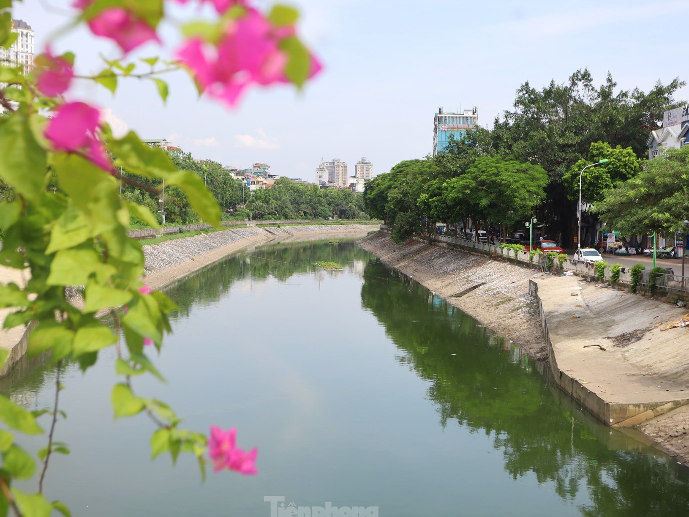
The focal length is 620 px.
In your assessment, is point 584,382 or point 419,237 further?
point 419,237

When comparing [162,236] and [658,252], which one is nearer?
[658,252]

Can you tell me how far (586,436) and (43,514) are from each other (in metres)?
15.7

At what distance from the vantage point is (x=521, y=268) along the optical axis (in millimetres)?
36346

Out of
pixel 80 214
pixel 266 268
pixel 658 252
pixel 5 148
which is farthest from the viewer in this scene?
pixel 266 268

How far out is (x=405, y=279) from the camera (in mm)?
49353

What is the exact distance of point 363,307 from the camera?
35.4 meters

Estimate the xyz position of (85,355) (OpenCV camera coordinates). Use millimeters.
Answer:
(-700, 262, 1670)

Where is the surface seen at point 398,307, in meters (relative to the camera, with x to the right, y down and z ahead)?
(3.01, 2.76, 35.38)

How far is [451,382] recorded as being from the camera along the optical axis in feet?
68.2

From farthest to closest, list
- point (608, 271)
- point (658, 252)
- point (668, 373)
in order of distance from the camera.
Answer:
point (658, 252) → point (608, 271) → point (668, 373)

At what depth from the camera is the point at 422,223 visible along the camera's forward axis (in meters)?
62.5

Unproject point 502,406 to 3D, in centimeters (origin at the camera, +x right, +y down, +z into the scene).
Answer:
(457, 428, 1838)

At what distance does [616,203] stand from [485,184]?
67.6ft

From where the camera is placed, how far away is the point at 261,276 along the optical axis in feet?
157

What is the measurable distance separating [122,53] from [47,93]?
473mm

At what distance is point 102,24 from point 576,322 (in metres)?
24.2

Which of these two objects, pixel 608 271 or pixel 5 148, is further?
pixel 608 271

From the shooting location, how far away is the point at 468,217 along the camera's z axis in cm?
4867

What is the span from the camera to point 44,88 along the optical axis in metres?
1.46

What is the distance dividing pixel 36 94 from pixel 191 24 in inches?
36.4

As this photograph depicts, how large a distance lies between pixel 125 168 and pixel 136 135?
0.54 ft

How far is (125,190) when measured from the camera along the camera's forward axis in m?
58.4
